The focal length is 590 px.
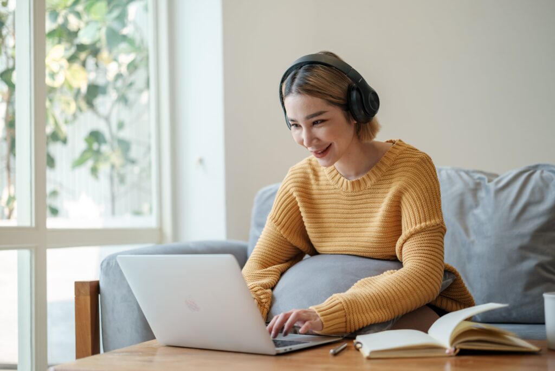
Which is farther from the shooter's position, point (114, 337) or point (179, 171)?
point (179, 171)

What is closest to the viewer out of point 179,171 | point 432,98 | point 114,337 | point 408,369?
point 408,369

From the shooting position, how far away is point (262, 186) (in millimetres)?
2645

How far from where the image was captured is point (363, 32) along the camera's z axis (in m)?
2.48

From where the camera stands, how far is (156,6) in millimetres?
2871

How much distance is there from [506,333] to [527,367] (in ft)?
0.39

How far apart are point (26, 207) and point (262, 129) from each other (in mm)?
1077

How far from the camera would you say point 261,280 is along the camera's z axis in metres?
1.41

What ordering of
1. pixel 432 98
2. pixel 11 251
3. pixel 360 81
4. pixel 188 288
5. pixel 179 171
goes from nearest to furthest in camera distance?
1. pixel 188 288
2. pixel 360 81
3. pixel 11 251
4. pixel 432 98
5. pixel 179 171

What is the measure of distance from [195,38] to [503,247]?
1.76 metres

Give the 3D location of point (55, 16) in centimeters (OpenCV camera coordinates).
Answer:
(-84, -64, 222)

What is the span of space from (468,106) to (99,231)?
5.14ft

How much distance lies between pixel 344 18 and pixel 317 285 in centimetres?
153

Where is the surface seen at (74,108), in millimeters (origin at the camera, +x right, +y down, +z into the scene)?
(-816, -309, 2377)

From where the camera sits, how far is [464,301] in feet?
4.58

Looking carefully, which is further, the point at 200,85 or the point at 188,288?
the point at 200,85

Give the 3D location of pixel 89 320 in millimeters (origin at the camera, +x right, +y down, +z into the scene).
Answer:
(-476, 340, 1493)

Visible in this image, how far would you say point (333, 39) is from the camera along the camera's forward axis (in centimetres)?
255

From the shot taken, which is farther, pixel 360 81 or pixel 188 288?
pixel 360 81

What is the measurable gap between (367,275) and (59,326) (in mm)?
1365

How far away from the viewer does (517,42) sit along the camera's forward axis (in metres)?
2.25

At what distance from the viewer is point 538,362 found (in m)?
0.87

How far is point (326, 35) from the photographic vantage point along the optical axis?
2564mm
